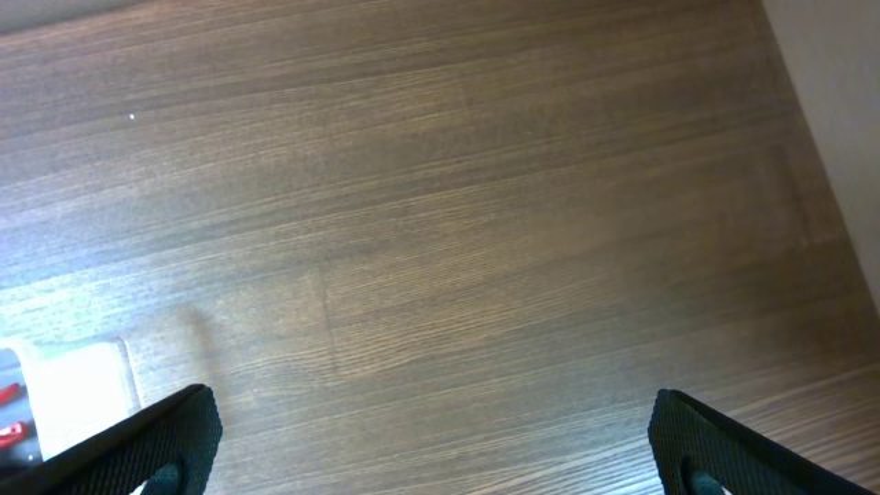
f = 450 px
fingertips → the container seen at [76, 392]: 418 mm
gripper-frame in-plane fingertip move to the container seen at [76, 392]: left 303 mm, down 195 mm
